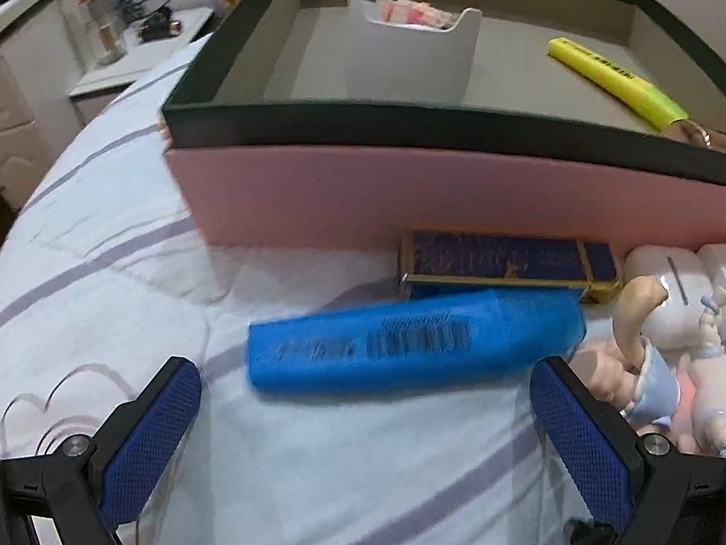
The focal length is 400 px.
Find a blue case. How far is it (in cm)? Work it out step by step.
Location: (414, 340)
Edges: (409, 300), (420, 391)
Span in pixels = √((420 - 409)² + (391 - 300)²) = 92 px
Physical span ≈ 2.7 cm
Distance from the camera = focal length × physical span / span in pixels = 400 × 2.7 / 92 = 11.7 cm
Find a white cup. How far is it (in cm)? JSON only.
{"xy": [411, 58], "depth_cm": 13.8}
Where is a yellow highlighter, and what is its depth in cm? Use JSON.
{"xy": [618, 81], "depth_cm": 19.1}
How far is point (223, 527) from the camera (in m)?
0.084
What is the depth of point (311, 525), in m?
0.087
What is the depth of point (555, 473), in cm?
9.4
